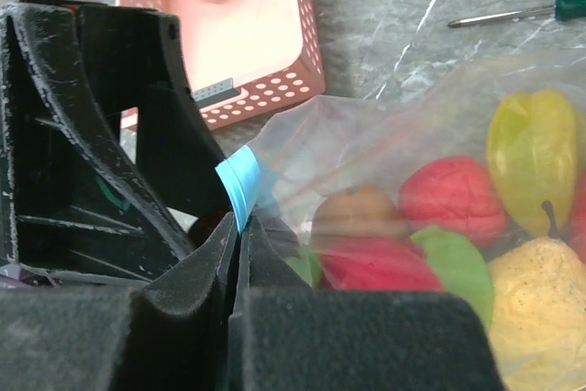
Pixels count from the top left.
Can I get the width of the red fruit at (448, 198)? roughly 5.5 centimetres
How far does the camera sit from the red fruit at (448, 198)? It's roughly 24.3 centimetres from the lens.
